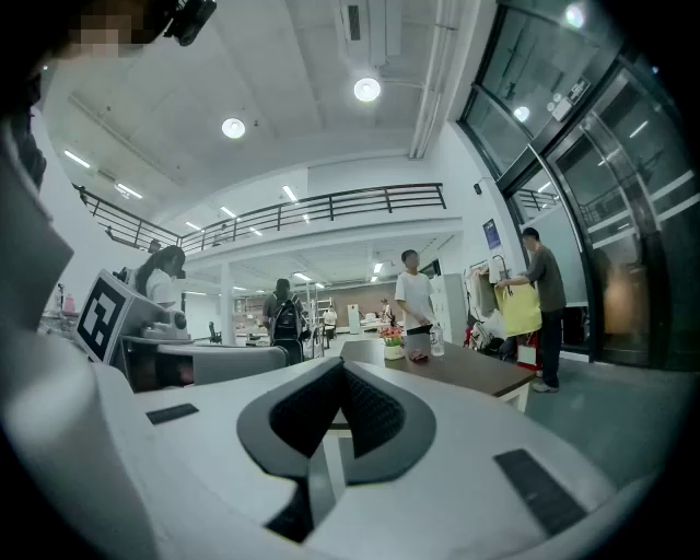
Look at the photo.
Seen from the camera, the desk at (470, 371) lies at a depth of 0.54 meters.
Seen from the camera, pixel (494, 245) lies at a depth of 2.10 meters.
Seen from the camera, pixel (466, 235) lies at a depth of 2.81 meters.
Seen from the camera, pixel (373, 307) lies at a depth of 5.94 meters.
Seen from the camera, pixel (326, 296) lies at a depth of 6.03 meters.
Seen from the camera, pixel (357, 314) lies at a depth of 5.83 meters.
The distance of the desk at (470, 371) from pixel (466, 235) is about 3.18 meters.
